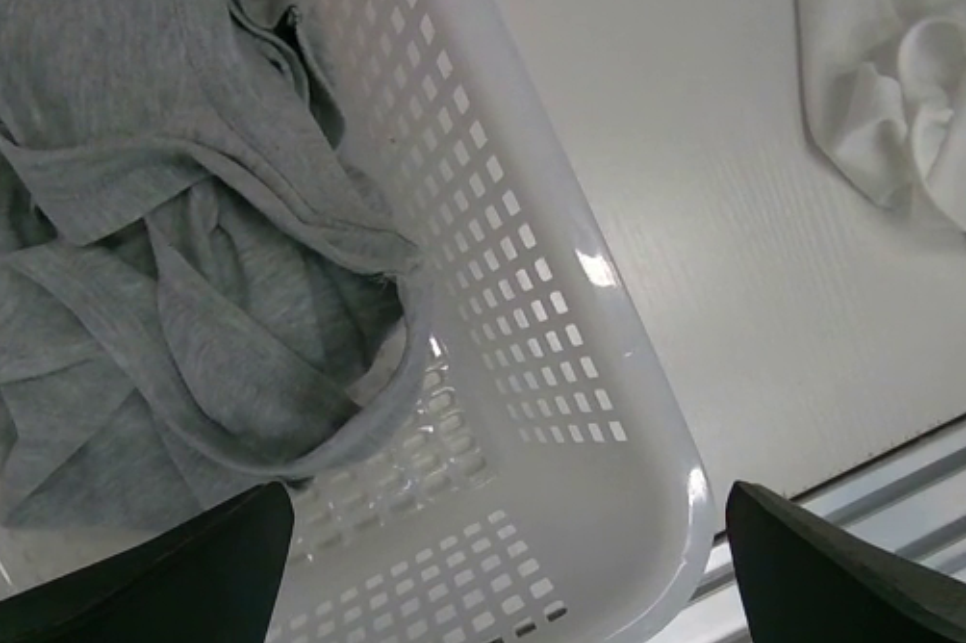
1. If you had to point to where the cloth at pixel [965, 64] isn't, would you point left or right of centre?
left
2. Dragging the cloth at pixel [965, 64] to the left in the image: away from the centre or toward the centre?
toward the centre
